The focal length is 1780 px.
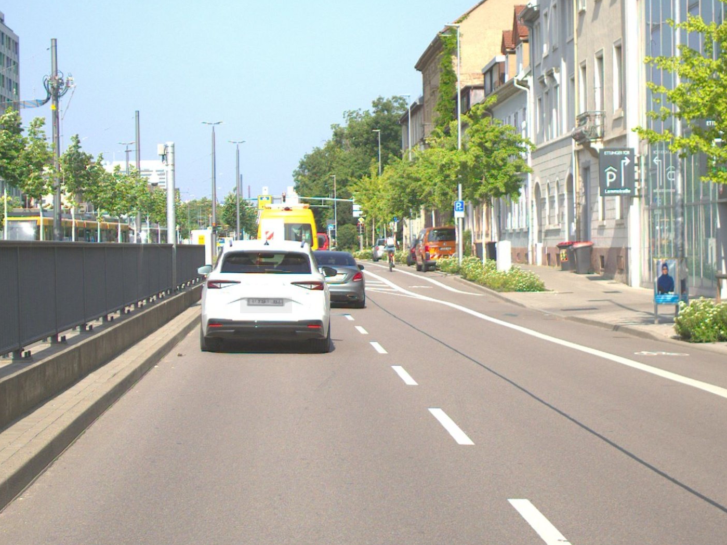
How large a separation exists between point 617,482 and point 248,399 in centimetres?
639

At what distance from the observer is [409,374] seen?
821 inches

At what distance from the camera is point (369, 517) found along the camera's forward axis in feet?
32.5

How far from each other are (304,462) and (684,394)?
24.0ft

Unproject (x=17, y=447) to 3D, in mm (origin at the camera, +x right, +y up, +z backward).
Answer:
(-2293, -1151, -11739)

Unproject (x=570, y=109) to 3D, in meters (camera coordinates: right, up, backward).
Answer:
(8.45, 6.62, -73.09)

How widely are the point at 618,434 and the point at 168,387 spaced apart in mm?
5747

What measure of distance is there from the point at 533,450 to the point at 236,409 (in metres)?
3.84

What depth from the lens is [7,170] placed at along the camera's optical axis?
5891 centimetres

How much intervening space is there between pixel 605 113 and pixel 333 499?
51798 millimetres

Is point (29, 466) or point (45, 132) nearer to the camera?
point (29, 466)

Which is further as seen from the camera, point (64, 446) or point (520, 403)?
point (520, 403)

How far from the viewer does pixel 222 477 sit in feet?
38.3

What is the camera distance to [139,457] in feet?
41.0

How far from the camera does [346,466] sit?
12184 mm

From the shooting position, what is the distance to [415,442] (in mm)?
13641

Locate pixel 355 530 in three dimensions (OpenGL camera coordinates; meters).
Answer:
(-0.04, -1.36, -9.47)

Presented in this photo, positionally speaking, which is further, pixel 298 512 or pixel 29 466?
pixel 29 466

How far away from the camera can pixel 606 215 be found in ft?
218

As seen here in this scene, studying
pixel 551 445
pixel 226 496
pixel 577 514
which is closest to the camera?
pixel 577 514

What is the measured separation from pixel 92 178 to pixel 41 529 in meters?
70.1

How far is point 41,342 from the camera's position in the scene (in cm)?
1515

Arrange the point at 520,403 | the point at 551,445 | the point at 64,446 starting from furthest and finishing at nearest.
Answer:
the point at 520,403 > the point at 551,445 > the point at 64,446
